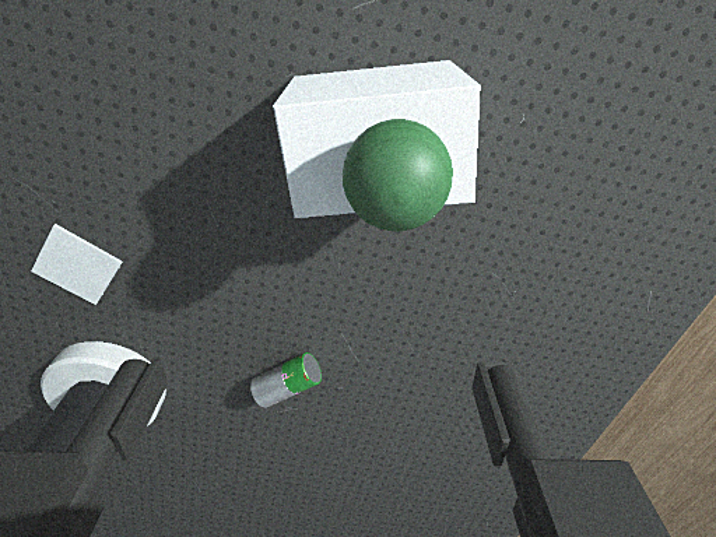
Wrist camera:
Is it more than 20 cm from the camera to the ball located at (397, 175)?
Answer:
Nope.
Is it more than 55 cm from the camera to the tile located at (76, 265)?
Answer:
Nope.
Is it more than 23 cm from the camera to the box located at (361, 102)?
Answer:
Nope.
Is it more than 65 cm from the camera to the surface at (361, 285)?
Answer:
Nope.
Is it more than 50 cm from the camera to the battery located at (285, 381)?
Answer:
Nope.
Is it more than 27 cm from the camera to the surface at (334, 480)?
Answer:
Yep.
